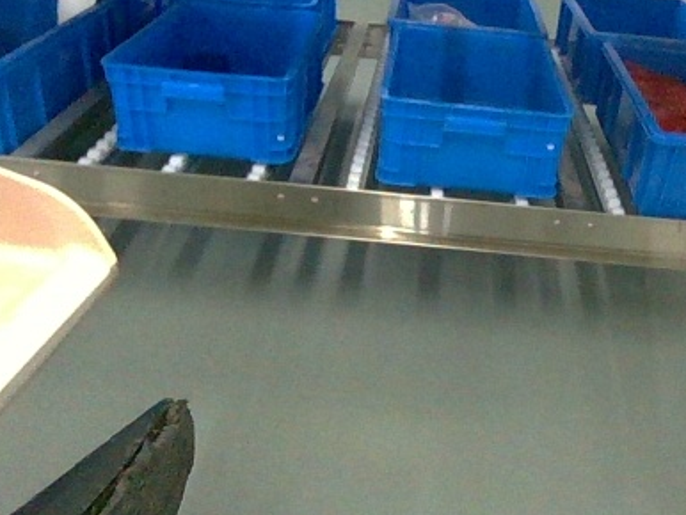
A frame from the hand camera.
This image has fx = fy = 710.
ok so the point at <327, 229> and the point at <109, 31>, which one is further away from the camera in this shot The point at <109, 31>
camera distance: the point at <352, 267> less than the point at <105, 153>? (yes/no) No
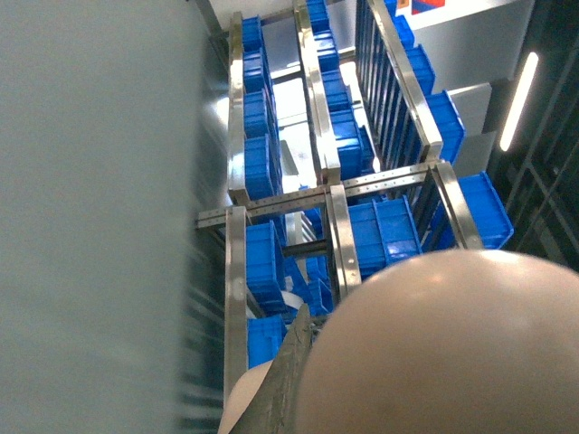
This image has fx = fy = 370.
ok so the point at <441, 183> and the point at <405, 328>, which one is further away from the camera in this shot The point at <441, 183>
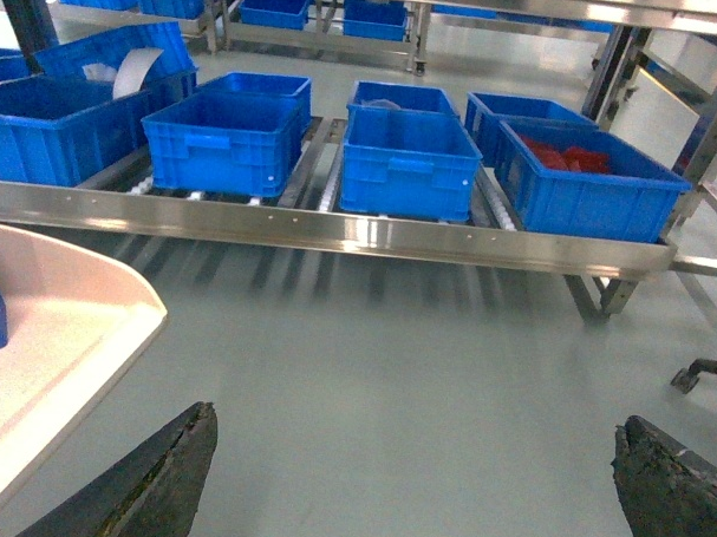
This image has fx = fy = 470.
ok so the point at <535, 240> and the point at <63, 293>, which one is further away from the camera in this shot The point at <535, 240>
